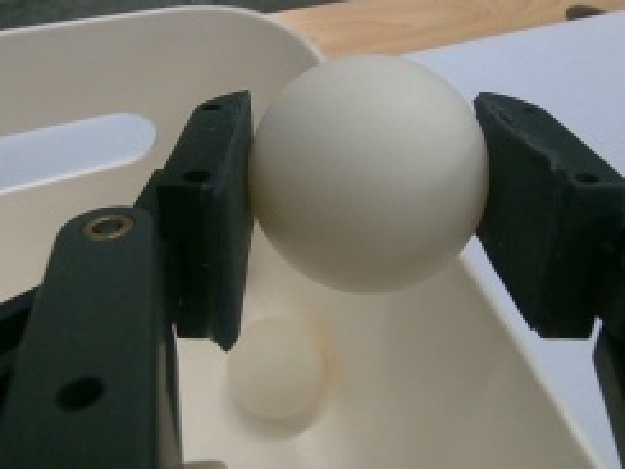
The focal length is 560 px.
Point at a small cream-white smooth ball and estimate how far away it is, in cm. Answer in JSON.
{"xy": [277, 372], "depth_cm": 24.9}
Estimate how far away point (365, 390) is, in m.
0.220
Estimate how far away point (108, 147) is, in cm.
33.8
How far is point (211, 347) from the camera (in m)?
0.257
